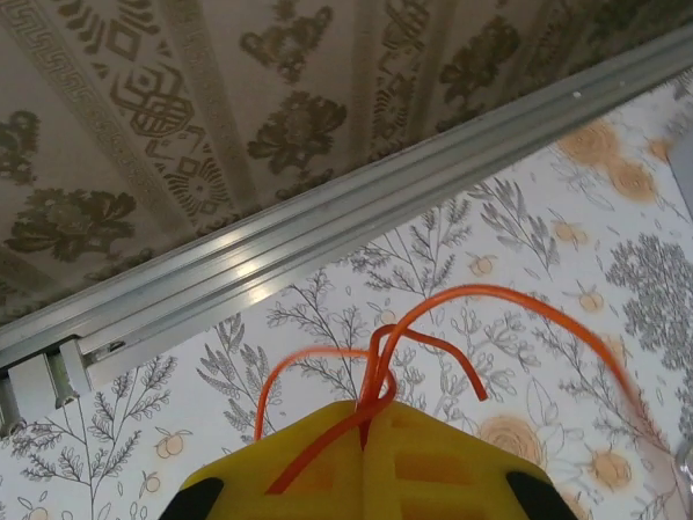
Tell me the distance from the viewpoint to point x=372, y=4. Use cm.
I'd estimate 22.3 cm.
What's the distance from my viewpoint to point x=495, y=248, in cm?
Looks like 28.2 cm.
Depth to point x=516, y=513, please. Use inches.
2.1 in from the camera.
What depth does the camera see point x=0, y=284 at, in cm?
Point x=0, y=284 sits about 26.6 cm away.
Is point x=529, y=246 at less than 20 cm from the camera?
No
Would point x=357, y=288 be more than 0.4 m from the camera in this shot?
No
